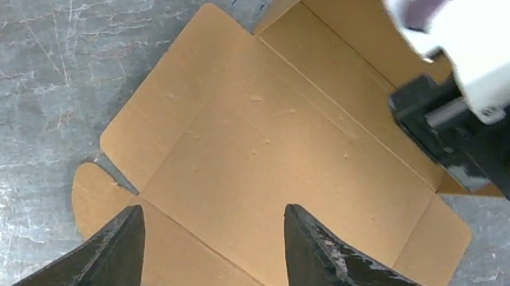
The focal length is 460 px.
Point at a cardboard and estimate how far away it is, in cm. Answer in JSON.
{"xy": [246, 126], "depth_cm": 42.1}
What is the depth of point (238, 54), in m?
0.422
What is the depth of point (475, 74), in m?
0.152
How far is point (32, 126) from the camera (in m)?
0.366
